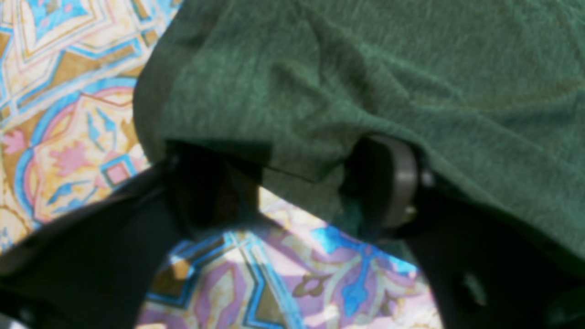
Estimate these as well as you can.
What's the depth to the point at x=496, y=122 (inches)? Depth: 4.4 inches.
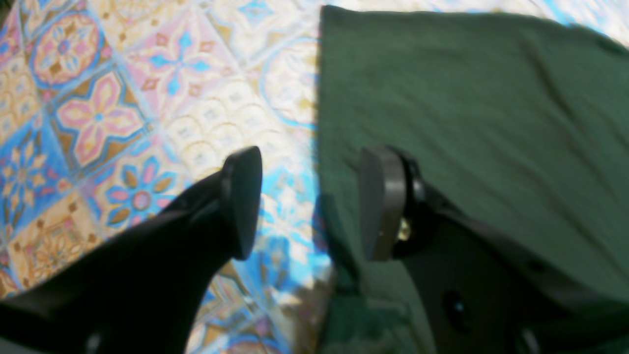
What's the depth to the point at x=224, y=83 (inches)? Depth: 9.8 inches.
